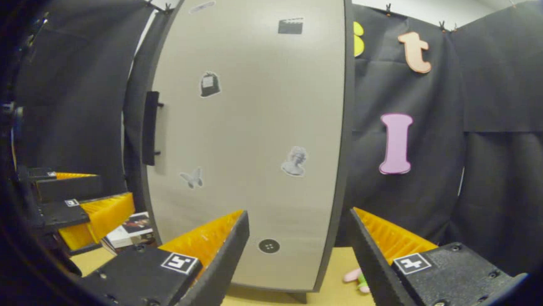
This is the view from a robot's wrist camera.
Query: Can you tell how far pixel (224, 51) is from the camera in cm? Round it.
Result: 29
Query: Can you tell how far pixel (252, 91) is from the camera in cm? Round it.
Result: 29
Query: Can you tell how far pixel (416, 143) is from the camera in cm? Round it.
Result: 67
Query: Can you tell how far pixel (418, 223) is from the camera in cm? Round it.
Result: 71
